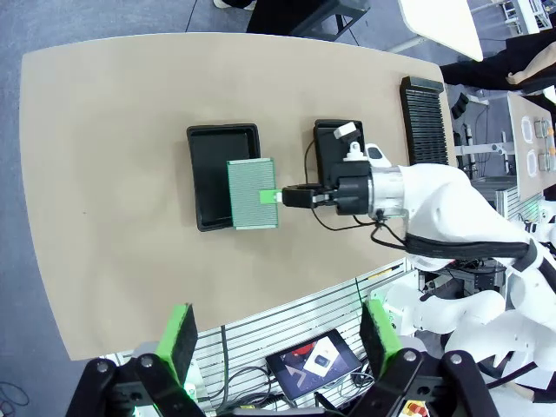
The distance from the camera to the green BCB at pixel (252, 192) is 0.526 metres.
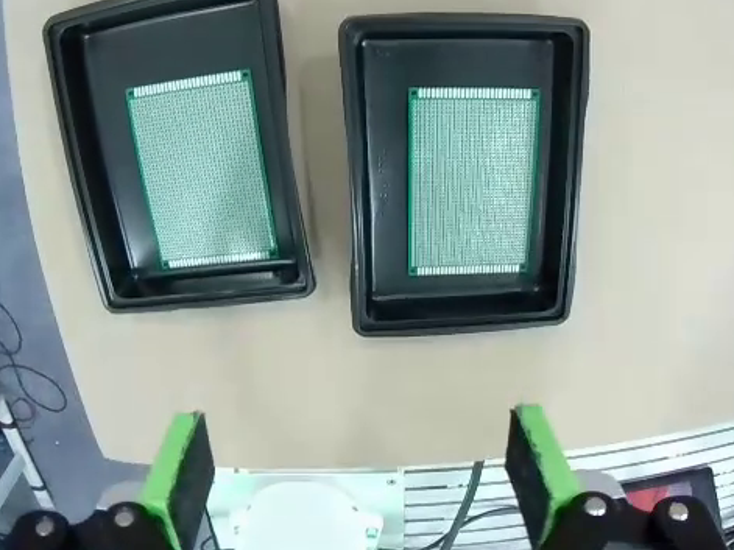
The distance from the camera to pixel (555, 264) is 0.341 metres.
